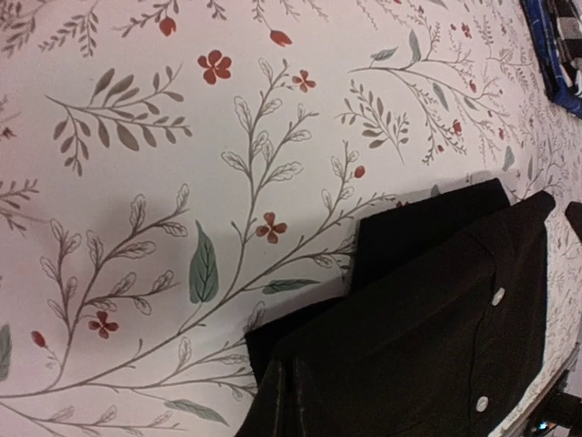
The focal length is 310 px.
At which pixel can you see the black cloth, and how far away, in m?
(427, 319), 0.151 m

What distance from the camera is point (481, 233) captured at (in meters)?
0.167

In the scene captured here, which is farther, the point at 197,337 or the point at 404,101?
the point at 404,101

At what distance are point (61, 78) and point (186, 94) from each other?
58 mm

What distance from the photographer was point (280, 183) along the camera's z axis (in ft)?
0.468

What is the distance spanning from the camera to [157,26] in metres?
0.116

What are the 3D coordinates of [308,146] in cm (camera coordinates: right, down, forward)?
(1.0, -3.3, 14.8)

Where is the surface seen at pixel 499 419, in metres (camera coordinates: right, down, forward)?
(0.200, 0.194, 0.201)

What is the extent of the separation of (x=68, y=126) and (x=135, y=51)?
1.72 inches

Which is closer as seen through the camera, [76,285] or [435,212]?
[76,285]

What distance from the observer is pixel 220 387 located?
13.0 cm

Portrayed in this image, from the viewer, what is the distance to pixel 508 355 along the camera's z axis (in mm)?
201

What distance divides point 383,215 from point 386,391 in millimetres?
100

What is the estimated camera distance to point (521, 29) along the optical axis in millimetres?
285

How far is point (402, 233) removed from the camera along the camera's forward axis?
0.559 ft

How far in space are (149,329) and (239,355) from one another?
0.044m

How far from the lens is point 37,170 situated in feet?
0.320

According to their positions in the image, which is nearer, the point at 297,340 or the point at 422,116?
the point at 297,340
